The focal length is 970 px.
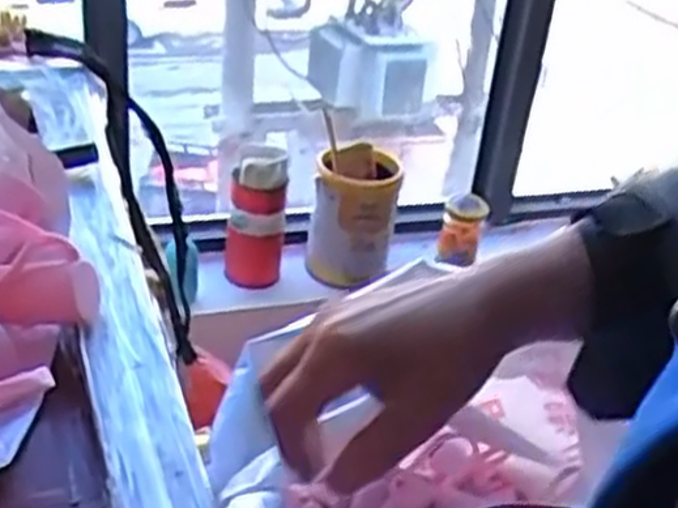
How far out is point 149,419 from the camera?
431 mm

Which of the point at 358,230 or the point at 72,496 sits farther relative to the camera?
the point at 358,230

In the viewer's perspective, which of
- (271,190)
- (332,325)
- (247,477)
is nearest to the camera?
(332,325)

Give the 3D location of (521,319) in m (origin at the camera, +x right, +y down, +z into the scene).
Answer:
(0.074, 0.027, 0.395)

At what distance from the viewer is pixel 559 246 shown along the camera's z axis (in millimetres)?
401

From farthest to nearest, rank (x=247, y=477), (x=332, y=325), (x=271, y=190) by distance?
(x=271, y=190) > (x=247, y=477) > (x=332, y=325)

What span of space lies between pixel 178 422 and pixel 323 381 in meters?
0.09

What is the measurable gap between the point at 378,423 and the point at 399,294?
5.4cm

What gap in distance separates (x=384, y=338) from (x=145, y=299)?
178mm

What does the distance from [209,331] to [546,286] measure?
3.065 ft

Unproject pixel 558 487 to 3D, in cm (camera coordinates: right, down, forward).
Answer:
(17.7, 18.9, 77.4)

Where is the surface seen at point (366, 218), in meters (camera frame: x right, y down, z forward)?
(0.039, -0.050, 1.394)

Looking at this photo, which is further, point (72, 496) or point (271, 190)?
point (271, 190)

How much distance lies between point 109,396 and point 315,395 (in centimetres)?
11.0

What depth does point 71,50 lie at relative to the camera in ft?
2.45

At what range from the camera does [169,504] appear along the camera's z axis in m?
0.39

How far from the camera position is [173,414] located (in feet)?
1.43

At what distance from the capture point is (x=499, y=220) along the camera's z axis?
161.9cm

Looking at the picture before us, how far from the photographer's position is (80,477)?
0.42 metres

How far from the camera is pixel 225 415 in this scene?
68.7 cm

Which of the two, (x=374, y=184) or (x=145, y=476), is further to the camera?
(x=374, y=184)

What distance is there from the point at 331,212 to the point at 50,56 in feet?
2.24

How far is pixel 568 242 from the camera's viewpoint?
15.79 inches
